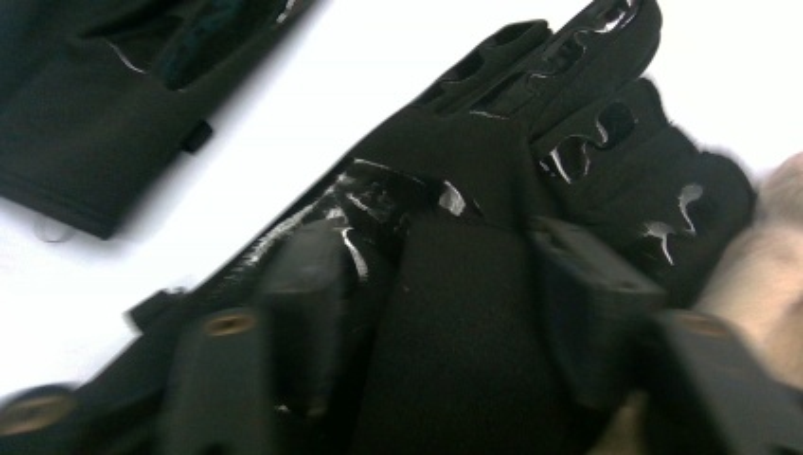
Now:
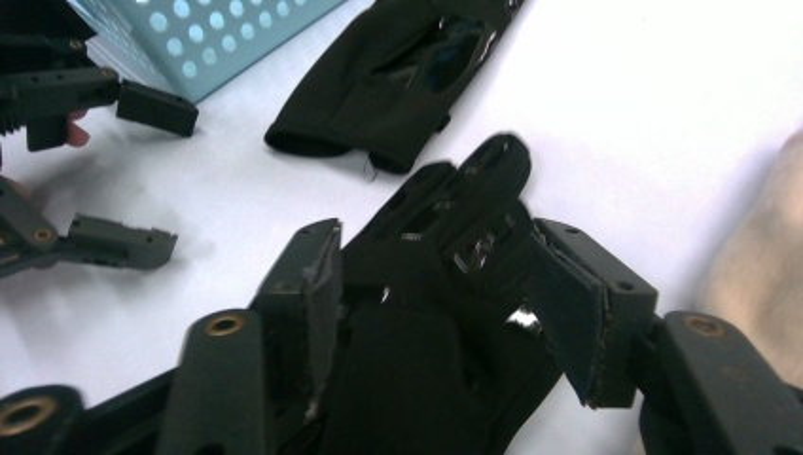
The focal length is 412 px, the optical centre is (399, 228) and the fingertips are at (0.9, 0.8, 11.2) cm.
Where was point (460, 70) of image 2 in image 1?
[233, 44]
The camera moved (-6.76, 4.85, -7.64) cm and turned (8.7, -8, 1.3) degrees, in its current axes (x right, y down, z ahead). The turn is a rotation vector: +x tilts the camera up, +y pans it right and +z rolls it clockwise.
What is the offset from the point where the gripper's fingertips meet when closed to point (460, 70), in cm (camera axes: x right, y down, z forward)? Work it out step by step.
Match in image 1: (233, 44)
Lens distortion: small
Without the rotation = (233, 44) rotated by (-8.7, 8, -1.3) degrees = (300, 124)
Parallax in x = 300 − 460 = -160 px
Pixels from centre = 300 − 399 = -99 px
Depth = (focal length × move right − pixels from centre × move ahead) ÷ parallax = (412 × (-6.76) − (-99) × (-7.64)) ÷ (-160) = (-2785.12 − 756.36) ÷ (-160) = -3541.48 ÷ (-160) = 22.1 cm
Right of the camera = (x − centre x) × depth ÷ focal length = (460 − 399) × 22.1 ÷ 412 = 3.3 cm
Down from the camera = (y − centre y) × depth ÷ focal length = (70 − 228) × 22.1 ÷ 412 = -8.5 cm
Offset = (right, down, depth) − fingertips = (3.3, -8.5, 22.1) − (0.9, 0.8, 11.2) = (2.4, -9.3, 10.9) cm
Between the fingers? no
